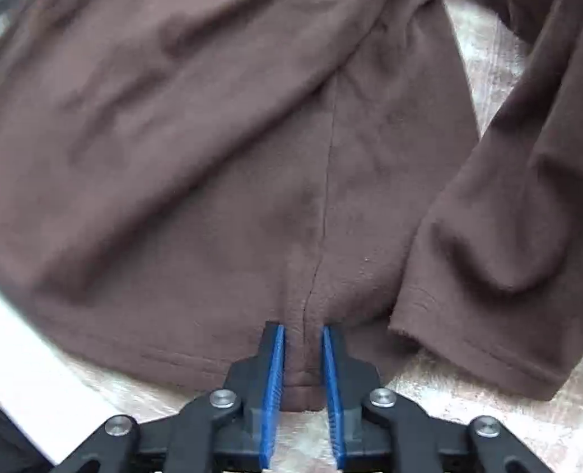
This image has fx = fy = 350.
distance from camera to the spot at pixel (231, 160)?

0.159 metres.

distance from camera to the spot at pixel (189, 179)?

0.154 metres.

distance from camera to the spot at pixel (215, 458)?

0.063 metres.

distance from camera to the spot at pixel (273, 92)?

0.159 metres.

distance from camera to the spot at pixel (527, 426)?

0.119 metres.

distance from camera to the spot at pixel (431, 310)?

0.128 metres.

